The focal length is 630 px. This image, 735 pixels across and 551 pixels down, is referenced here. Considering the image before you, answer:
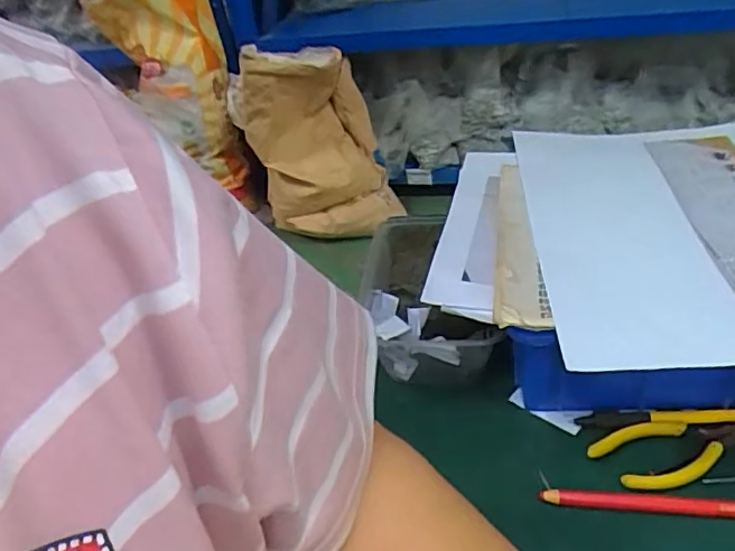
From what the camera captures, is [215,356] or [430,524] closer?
[215,356]

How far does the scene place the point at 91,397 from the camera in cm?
14.4

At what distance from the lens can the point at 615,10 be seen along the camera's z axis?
1915 millimetres

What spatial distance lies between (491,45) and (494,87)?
0.669ft

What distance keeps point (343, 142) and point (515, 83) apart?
0.676 meters

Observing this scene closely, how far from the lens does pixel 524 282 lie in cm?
40.0

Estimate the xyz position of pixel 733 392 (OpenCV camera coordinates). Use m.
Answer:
(0.242, 0.078, 0.401)

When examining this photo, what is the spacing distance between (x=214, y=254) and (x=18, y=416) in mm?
59

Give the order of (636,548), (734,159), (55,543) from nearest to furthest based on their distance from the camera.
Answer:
1. (55,543)
2. (636,548)
3. (734,159)

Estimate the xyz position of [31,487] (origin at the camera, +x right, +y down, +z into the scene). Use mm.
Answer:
(-71, 45, 137)

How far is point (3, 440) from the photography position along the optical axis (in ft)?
0.435

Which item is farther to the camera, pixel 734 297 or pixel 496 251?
pixel 496 251

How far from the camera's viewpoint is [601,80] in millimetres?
2131

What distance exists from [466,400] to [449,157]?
189.7 centimetres

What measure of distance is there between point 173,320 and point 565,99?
2170 mm

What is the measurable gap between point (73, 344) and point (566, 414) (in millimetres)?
368

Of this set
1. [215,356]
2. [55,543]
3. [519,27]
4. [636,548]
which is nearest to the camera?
[55,543]

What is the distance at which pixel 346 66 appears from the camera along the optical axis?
2261 millimetres

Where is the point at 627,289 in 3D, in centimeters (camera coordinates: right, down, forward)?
(17.2, 0.9, 40.3)

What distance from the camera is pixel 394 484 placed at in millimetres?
274

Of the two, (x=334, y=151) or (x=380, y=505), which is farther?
(x=334, y=151)

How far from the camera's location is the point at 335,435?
0.779 feet

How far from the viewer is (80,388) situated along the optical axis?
0.142 m
